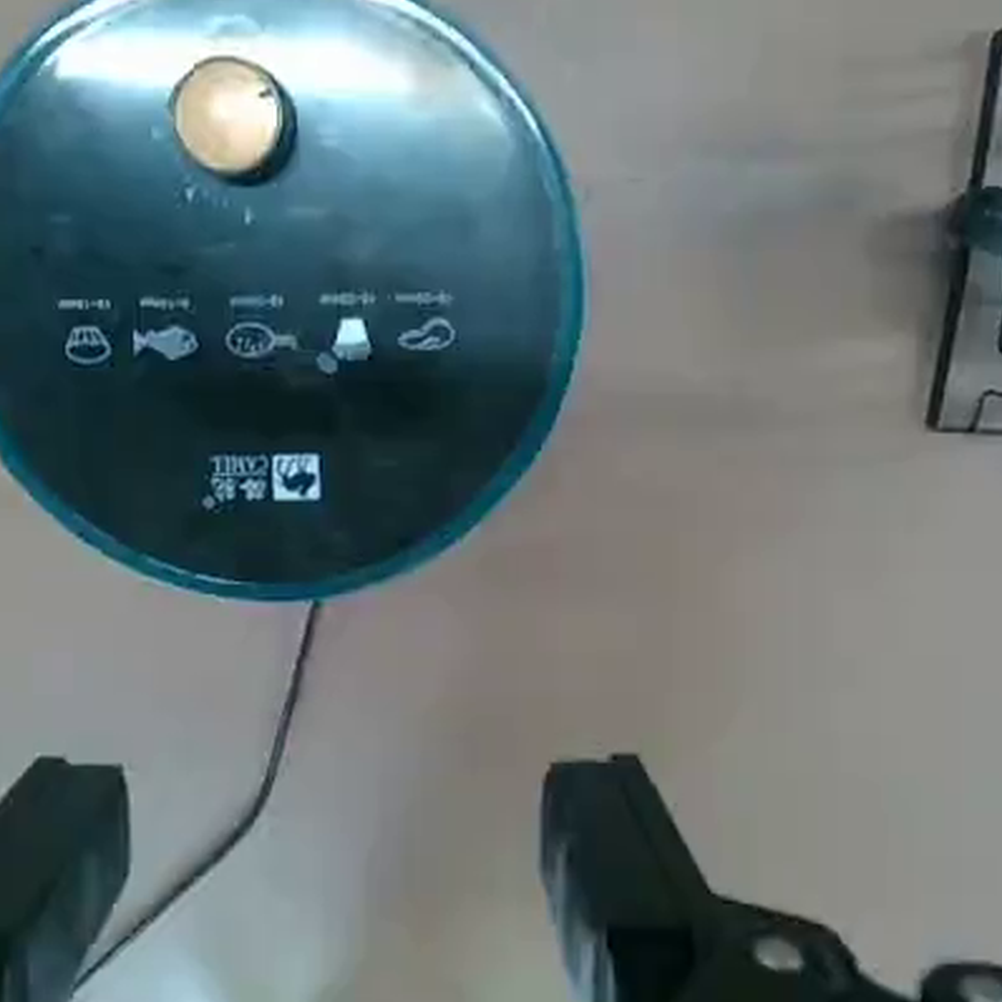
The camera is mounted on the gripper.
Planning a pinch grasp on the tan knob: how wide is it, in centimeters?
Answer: 3.6cm
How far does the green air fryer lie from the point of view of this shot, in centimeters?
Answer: 31.1cm
